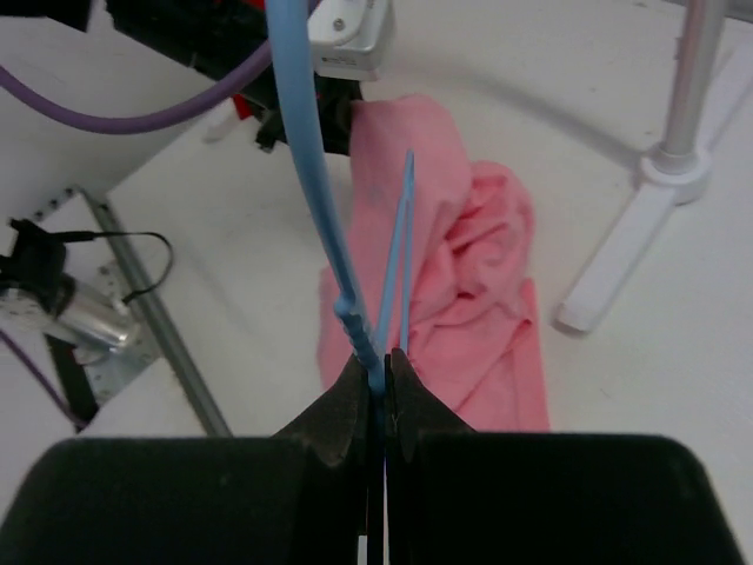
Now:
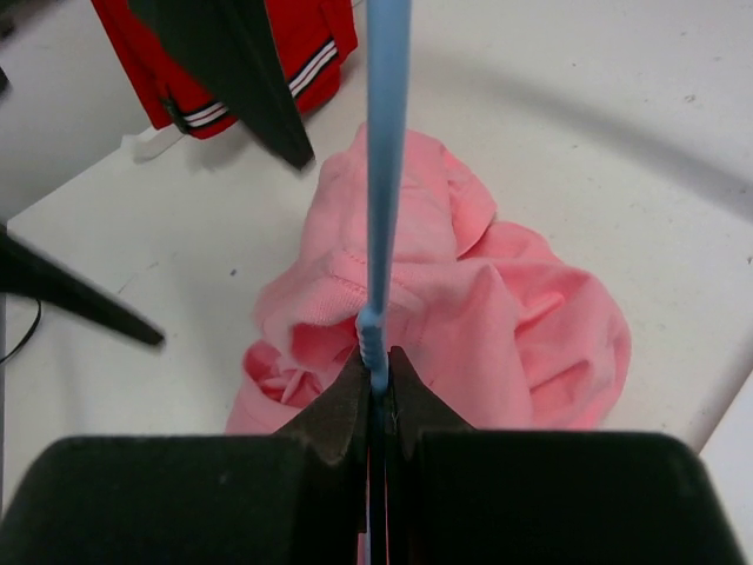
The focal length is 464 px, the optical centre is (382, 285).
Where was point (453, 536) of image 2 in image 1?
on the gripper
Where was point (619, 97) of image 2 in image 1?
[551, 88]
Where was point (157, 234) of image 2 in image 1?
[243, 195]
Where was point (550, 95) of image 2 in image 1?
[508, 87]
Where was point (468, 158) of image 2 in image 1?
[459, 132]
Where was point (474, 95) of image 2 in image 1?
[459, 87]
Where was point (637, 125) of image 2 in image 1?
[561, 107]
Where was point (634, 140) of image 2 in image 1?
[560, 117]
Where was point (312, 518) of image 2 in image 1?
on the gripper
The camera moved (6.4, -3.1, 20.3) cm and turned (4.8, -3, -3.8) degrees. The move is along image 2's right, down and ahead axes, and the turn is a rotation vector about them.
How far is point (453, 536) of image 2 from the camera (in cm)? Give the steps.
In image 1: it moves with the camera, so can't triangulate
Estimated depth ≈ 3.1 cm
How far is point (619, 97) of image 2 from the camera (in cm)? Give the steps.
In image 1: (551, 88)
Lens distortion: small
Corrected for the turn = (551, 88) rotated by (-4.8, 3, 3.8) degrees = (585, 141)
Disparity in y = 141 - 97 = 44 px
Pixels from centre = 141 - 285 = -144 px
Depth = (focal length * move down - pixels from centre * move ahead) / disparity = (464 * (-3.1) - (-144) * 20.3) / 44 = (-1438.4 - (-2923.2)) / 44 = 1484.8 / 44 = 33.7 cm
